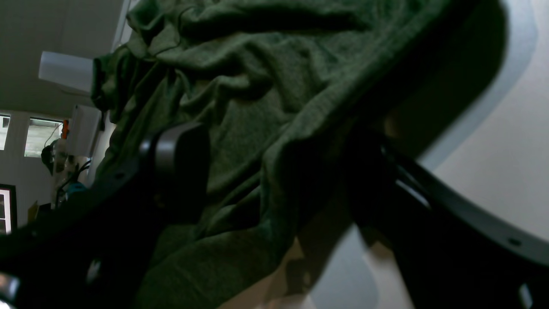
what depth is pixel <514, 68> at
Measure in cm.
Looks like 8.3 cm.
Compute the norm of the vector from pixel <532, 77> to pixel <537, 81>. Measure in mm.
I'd say 2 mm.
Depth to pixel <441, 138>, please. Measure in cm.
Roughly 9.7 cm.
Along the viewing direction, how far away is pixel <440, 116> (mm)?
I'd estimate 97 mm.
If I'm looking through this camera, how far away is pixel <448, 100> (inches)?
Its depth is about 3.8 in.
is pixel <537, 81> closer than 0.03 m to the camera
no
